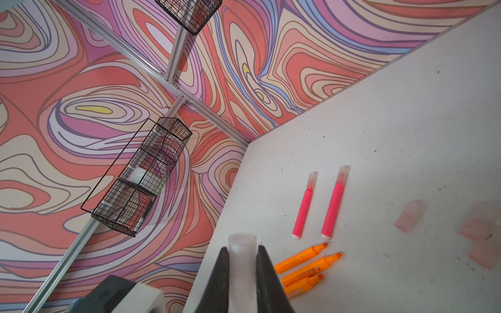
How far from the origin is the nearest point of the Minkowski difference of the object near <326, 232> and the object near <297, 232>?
0.044 meters
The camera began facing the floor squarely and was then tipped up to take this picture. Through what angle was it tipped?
68°
